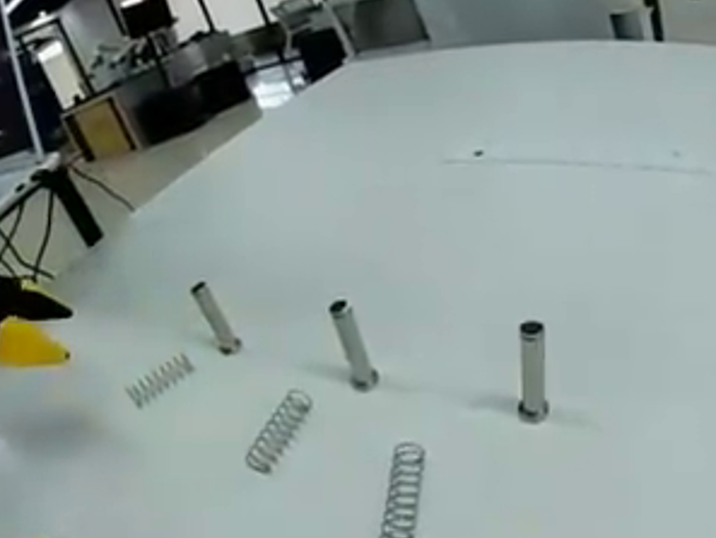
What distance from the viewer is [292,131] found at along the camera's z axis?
0.810 metres

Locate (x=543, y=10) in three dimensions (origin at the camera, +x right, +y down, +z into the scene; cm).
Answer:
(45.8, -61.5, 105.1)

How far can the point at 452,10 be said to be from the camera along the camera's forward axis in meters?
1.127

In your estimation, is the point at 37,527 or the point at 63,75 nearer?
the point at 37,527

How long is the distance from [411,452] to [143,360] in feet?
0.795

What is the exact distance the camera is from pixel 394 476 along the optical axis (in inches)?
9.44

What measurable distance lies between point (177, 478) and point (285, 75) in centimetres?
535.1

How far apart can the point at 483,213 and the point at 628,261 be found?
13.8cm

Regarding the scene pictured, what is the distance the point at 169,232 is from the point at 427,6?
36.06 inches

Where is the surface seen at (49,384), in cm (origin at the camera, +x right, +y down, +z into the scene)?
(-27.7, 10.0, 39.2)

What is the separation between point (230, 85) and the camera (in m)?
4.997

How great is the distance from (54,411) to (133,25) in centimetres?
525.7

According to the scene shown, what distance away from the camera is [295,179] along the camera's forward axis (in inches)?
24.43

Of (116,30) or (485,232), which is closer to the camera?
(485,232)

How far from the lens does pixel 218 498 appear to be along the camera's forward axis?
252mm

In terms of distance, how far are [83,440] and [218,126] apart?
462.8 cm

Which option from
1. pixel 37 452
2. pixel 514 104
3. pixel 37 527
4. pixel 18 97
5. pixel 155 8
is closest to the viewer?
pixel 37 527

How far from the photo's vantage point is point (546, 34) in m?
1.068

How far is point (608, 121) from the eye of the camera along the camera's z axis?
1.772ft

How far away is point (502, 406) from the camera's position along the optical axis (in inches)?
10.29

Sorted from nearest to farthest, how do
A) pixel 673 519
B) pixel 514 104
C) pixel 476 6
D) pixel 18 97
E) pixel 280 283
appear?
1. pixel 673 519
2. pixel 280 283
3. pixel 18 97
4. pixel 514 104
5. pixel 476 6

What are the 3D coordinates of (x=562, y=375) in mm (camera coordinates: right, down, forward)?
(117, 55, 267)

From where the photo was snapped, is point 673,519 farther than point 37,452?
No
